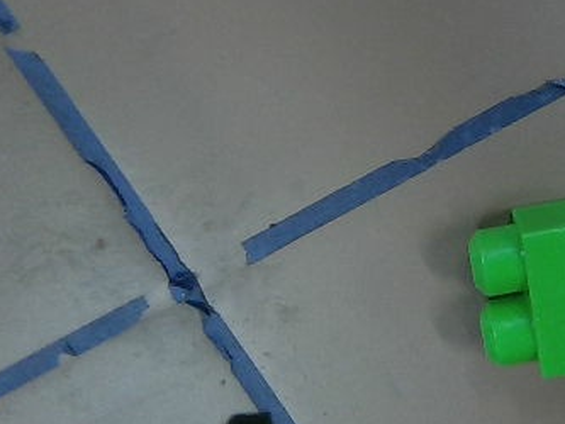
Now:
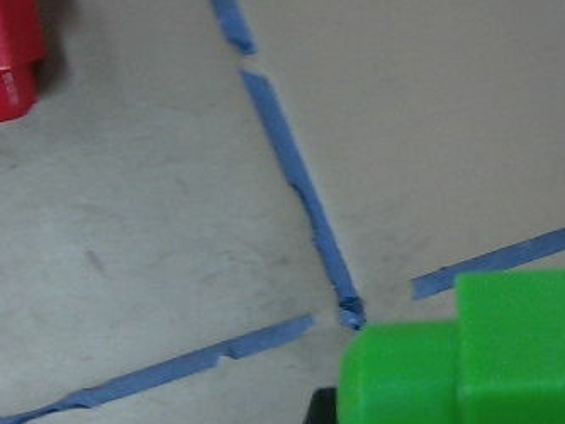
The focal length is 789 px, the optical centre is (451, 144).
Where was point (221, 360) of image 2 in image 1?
[61, 358]
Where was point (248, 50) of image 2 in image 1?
[10, 27]
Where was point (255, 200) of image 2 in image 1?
[55, 185]
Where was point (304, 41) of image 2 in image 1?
[64, 5]
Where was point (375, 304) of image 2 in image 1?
[209, 275]
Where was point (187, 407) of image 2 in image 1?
[39, 414]
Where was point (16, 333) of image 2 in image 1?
out of view
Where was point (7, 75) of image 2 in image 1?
out of view
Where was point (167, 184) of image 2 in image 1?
out of view
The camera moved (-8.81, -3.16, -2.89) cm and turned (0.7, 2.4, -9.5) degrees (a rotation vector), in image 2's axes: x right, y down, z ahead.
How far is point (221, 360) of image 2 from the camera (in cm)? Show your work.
Match in image 1: (61, 358)
Lens distortion: small
Without the rotation = (61, 358) rotated by (-0.7, -2.4, 9.5) degrees = (-14, 301)
Disparity in x = -14 - 221 = -235 px
Pixels from centre = -14 - 451 = -465 px
Depth = (focal length * move right - pixels from centre * move ahead) / disparity = (789 * (-8.81) - (-465) * (-2.89)) / (-235) = (-6951.09 - 1343.85) / (-235) = -8294.94 / (-235) = 35.3 cm
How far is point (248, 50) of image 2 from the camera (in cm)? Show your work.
Match in image 1: (10, 27)
Lens distortion: small
Without the rotation = (10, 27) rotated by (-0.7, -2.4, 9.5) degrees = (-8, -41)
Disparity in x = -8 - 248 = -256 px
Pixels from centre = -8 - 451 = -459 px
Depth = (focal length * move right - pixels from centre * move ahead) / disparity = (789 * (-8.81) - (-459) * (-2.89)) / (-256) = (-6951.09 - 1326.51) / (-256) = -8277.6 / (-256) = 32.3 cm
